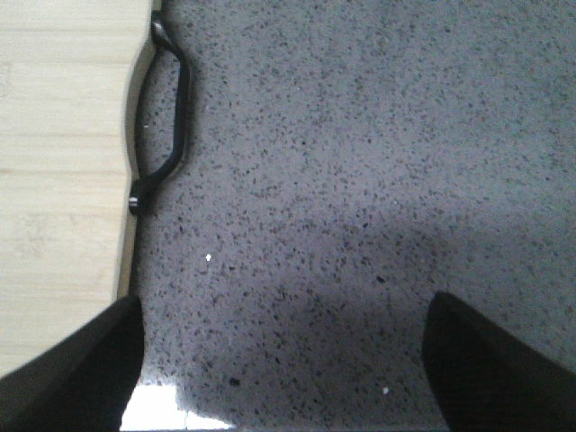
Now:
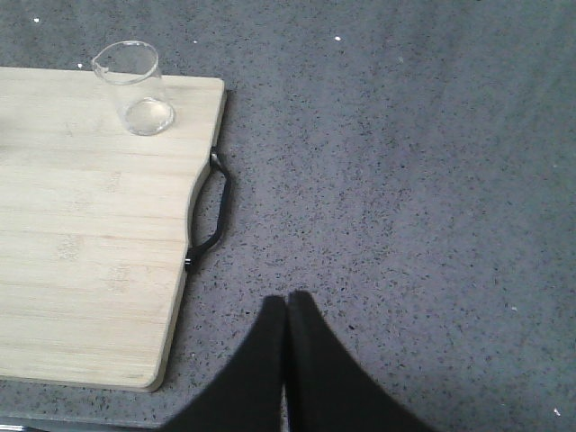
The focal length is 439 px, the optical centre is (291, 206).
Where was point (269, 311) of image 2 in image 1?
on the gripper
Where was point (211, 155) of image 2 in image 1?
[154, 25]
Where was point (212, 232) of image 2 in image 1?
[169, 151]
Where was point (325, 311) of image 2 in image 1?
[342, 259]
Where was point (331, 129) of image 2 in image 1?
out of view
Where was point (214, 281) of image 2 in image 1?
[179, 225]
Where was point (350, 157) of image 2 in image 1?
[367, 19]
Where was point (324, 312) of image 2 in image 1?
[341, 261]
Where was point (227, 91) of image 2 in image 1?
out of view
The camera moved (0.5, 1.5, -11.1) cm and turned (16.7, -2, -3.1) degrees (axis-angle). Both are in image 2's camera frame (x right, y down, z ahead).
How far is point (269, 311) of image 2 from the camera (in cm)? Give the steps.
In image 1: it moves with the camera, so can't triangulate
Estimated depth ≈ 10.2 cm
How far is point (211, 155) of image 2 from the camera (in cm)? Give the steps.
In image 1: (154, 25)
Lens distortion: small
Corrected for the turn = (154, 25) rotated by (-16.7, 2, 3.1) degrees = (186, 157)
Disparity in x = 186 − 211 = -25 px
Pixels from centre = 186 − 291 = -105 px
Depth = (focal length × move right − pixels from centre × move ahead) ÷ disparity = (439 × 0.5 − (-105) × (-11.1)) ÷ (-25) = (219.5 − 1165.5) ÷ (-25) = -946 ÷ (-25) = 37.8 cm
